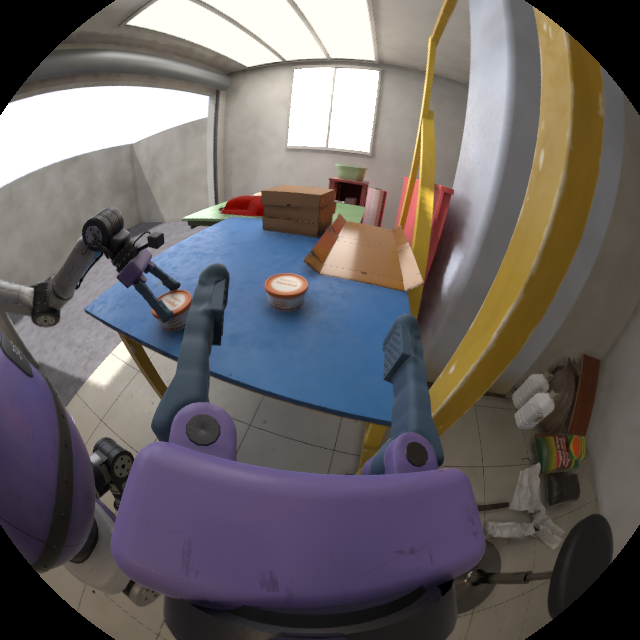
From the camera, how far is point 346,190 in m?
2.066

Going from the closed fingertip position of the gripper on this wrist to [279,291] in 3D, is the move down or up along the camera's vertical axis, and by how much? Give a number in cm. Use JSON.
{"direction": "up", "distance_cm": 5.3}

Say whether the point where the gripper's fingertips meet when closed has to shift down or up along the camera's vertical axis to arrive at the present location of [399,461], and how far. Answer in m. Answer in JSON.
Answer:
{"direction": "down", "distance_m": 0.050}

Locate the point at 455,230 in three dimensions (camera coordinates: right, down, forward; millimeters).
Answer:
(678, -448, 946)

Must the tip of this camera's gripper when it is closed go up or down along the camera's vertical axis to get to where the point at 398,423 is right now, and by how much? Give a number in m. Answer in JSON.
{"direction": "down", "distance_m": 0.050}

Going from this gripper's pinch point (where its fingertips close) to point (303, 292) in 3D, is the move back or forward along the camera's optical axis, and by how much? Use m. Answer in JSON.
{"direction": "forward", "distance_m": 0.348}

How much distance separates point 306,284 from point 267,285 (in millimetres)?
86

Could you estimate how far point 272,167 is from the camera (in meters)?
2.643

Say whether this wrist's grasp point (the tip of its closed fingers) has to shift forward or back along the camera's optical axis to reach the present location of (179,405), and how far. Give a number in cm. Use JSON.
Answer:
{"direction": "back", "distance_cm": 8.2}

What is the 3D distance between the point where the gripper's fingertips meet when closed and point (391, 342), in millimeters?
51

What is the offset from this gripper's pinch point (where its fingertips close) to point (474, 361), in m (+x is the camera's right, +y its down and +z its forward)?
(0.170, 0.052, 0.068)

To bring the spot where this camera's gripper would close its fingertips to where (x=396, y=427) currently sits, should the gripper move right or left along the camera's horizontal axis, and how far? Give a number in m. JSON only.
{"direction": "right", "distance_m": 0.036}

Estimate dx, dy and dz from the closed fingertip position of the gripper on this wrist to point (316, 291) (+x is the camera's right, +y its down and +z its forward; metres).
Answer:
(-0.005, -0.065, 0.439)

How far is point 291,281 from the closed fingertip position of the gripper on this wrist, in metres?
0.388

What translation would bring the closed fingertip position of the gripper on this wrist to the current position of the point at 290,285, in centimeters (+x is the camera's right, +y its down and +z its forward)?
(-6.1, -6.8, 36.1)

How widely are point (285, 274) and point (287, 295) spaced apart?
9.2 cm

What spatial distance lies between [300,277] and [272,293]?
0.300ft

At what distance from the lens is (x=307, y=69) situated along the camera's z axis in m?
1.638

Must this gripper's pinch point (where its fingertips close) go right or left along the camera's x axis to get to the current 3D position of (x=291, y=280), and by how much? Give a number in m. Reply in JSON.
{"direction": "left", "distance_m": 0.061}

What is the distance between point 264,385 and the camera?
1.139ft
